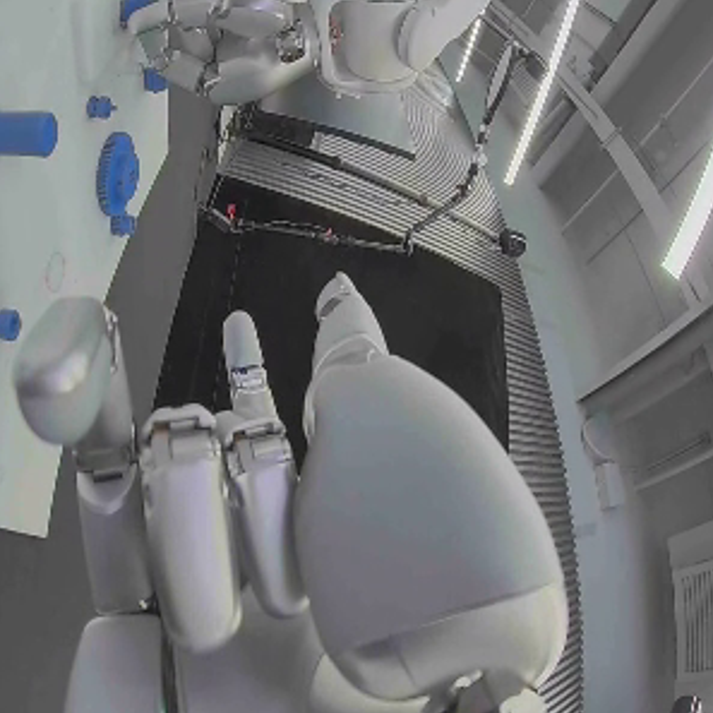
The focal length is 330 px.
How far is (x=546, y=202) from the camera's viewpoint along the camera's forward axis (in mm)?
2860

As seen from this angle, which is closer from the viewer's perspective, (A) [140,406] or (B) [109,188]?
(B) [109,188]

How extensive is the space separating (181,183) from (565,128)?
3779mm

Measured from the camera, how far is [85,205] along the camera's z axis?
0.631ft

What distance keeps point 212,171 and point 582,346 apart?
2613 mm

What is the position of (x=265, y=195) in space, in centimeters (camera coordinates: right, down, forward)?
(-30.1, -43.3, 100.9)

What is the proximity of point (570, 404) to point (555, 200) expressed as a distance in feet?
6.530

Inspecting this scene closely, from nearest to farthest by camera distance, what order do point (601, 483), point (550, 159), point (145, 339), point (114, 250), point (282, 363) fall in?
point (114, 250)
point (145, 339)
point (282, 363)
point (601, 483)
point (550, 159)

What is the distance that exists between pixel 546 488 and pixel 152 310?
1370 millimetres

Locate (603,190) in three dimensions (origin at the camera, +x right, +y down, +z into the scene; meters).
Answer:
(2.350, -1.273, 2.434)

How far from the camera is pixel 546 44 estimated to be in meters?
2.762

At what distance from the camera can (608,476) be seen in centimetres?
173.8

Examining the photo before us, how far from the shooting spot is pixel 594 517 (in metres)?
1.664

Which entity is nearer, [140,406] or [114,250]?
[114,250]

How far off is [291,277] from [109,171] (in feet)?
2.759

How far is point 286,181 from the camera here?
3.491ft

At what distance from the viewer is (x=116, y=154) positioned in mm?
207

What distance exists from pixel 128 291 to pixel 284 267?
28.53 inches

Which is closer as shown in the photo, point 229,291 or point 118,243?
point 118,243

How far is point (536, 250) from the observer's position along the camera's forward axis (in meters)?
2.417

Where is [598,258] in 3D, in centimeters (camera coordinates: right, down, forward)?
(231.7, -76.8, 256.7)

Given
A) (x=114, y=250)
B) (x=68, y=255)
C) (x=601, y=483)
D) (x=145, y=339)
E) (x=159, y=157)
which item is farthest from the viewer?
(x=601, y=483)

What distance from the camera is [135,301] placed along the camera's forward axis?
369 millimetres
